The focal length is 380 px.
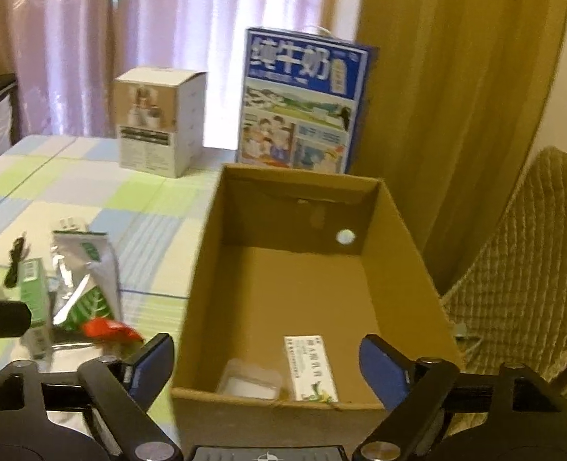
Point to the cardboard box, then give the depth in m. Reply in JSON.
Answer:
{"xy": [392, 253], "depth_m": 0.441}

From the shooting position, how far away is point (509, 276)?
76.1 cm

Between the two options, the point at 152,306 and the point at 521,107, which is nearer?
the point at 152,306

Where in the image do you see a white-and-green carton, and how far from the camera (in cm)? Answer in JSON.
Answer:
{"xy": [311, 369], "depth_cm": 36.4}

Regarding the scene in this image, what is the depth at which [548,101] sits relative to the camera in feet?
2.422

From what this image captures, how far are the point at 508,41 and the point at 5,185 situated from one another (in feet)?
3.562

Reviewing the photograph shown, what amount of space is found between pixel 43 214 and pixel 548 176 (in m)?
0.972

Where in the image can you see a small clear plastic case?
(250,379)

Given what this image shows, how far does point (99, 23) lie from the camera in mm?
1295

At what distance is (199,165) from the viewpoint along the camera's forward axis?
0.744 m

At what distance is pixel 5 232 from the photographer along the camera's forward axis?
19.82 inches

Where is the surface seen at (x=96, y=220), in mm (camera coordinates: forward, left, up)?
(563, 294, 19)

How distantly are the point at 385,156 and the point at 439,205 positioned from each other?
20.2 cm

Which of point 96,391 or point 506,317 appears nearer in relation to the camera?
point 96,391

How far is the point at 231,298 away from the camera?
0.465 m

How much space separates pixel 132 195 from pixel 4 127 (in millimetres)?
1250

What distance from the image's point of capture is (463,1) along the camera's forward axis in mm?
636

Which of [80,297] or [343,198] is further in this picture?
[343,198]

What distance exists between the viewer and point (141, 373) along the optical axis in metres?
0.096

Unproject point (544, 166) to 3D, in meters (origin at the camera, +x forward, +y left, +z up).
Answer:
(0.695, -0.565, 0.146)
